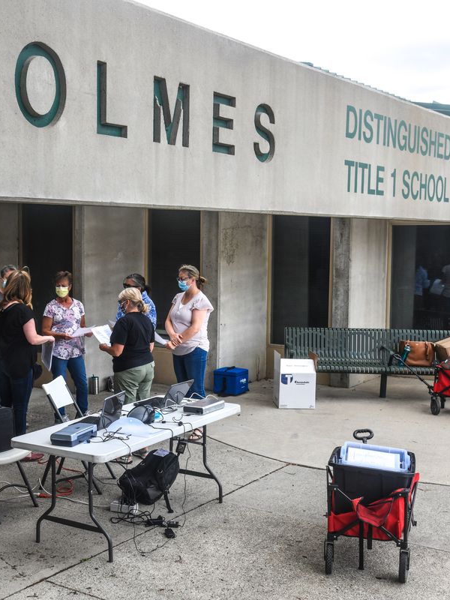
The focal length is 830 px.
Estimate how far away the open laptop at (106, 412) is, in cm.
651.6
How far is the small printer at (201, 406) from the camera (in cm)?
702.3
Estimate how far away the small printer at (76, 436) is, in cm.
599.0
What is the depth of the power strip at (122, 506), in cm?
678.9
